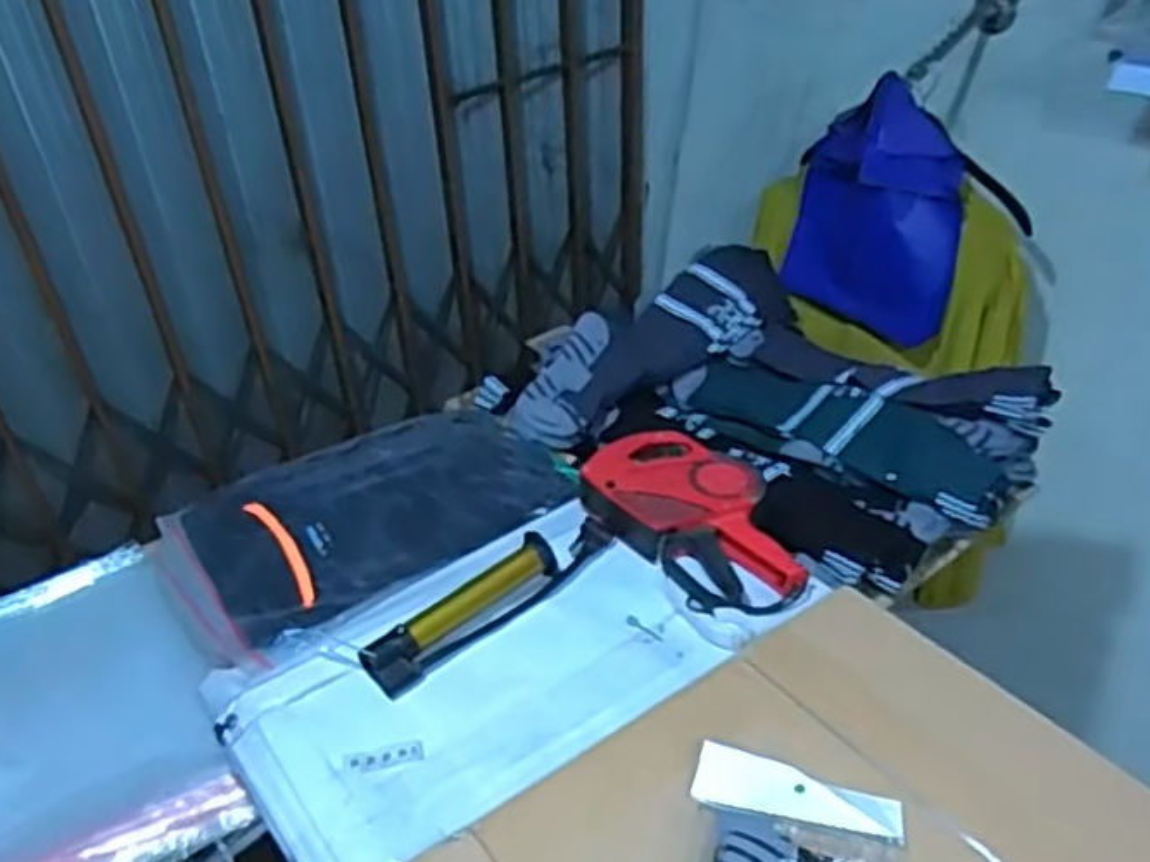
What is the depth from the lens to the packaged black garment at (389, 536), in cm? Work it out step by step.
Edge pixels: (187, 623), (542, 444)
True span across the view ~ 40.1 cm
Apparent span = sqrt((542 - 187)**2 + (623 - 444)**2) = 398 px
Focal length ~ 1030 px
Depth = focal length * true span / apparent span = 1030 * 40.1 / 398 = 103.8 cm
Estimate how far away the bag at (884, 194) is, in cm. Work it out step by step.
Edge pixels: (897, 73), (842, 321)
True span across the view ~ 35.7 cm
Apparent span = sqrt((897 - 842)**2 + (321 - 73)**2) = 254 px
Depth = focal length * true span / apparent span = 1030 * 35.7 / 254 = 144.8 cm
